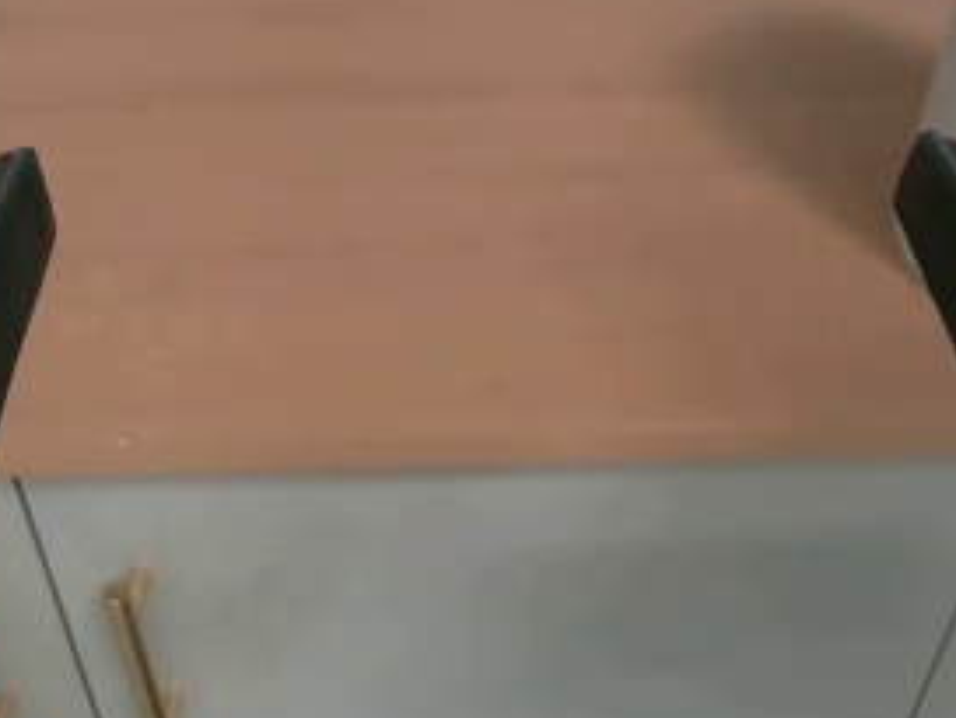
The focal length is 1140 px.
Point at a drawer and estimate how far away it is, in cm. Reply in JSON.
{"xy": [590, 639], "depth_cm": 51.7}
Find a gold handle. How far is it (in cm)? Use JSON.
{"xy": [131, 590], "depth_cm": 46.9}
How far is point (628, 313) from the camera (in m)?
0.480
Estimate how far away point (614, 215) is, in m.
0.538
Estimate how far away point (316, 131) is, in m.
0.601
